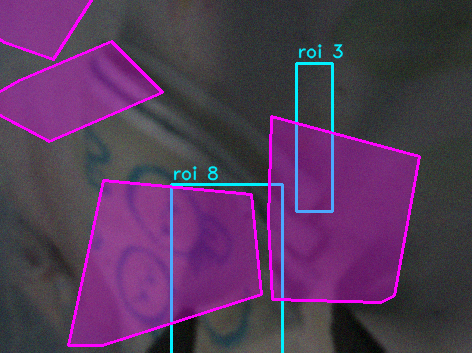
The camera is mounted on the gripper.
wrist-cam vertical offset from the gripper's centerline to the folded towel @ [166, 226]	up 2.7 centimetres
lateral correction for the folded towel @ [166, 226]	left 4.7 centimetres
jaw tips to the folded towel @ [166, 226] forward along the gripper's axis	2.5 centimetres
